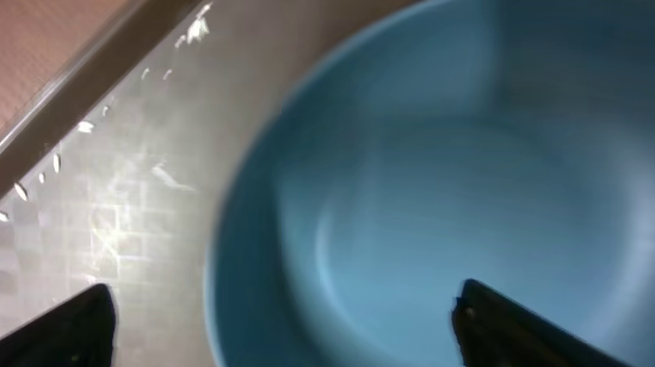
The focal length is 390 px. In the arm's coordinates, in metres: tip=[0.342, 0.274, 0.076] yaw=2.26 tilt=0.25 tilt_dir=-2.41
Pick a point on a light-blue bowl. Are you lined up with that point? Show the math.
Light-blue bowl: pixel (455, 162)
Spot straight below the gripper: (280, 222)
Gap right in the image ≈ 0.077 m
Gap up in the image ≈ 0.026 m
Image right, in the arm's axes = (cos(yaw), sin(yaw)) = (cos(2.26), sin(2.26)) = (-0.636, 0.772)
Image up, in the arm's axes = (-sin(yaw), cos(yaw)) = (-0.772, -0.636)
Move = gap right · image right + gap up · image up = 0.077 · (-0.636, 0.772) + 0.026 · (-0.772, -0.636) = (-0.069, 0.043) m
Target = tip + move = (0.342, 0.274) + (-0.069, 0.043) = (0.273, 0.317) m
Length of the move = √((-0.069)² + 0.043²) = 0.081 m
Lined up (within 0.02 m)? 0.081 ≥ 0.02, so no
